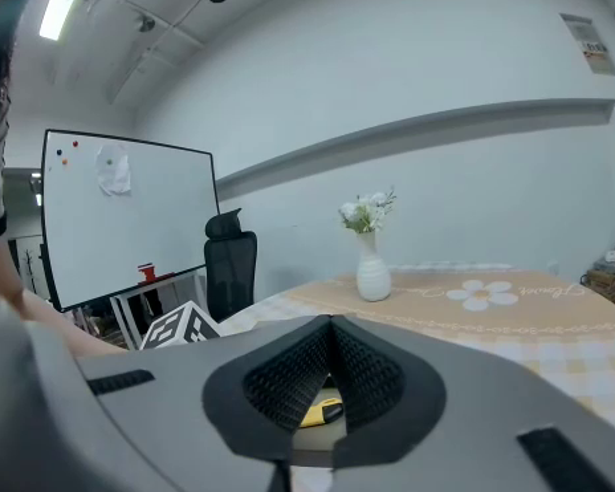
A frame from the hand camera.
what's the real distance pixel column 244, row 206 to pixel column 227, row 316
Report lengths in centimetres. 92.1 centimetres
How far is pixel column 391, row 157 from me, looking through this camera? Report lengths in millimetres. 1122 millimetres
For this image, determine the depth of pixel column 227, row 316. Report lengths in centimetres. 119.1 centimetres
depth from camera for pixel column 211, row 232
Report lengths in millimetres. 1255 millimetres
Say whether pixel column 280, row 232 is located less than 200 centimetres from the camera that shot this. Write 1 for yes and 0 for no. 1
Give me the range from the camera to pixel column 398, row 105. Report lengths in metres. 0.900 metres
